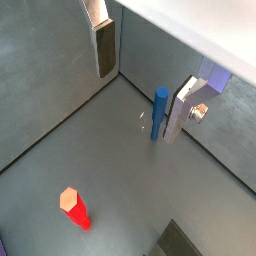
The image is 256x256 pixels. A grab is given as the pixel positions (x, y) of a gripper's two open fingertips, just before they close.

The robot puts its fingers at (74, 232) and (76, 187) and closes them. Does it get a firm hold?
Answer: Yes

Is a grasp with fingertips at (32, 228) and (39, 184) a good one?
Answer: No

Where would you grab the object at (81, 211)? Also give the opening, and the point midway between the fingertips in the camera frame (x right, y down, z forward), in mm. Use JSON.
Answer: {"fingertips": [[60, 225], [87, 192]], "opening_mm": 44, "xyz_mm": [-68, 80, 210]}

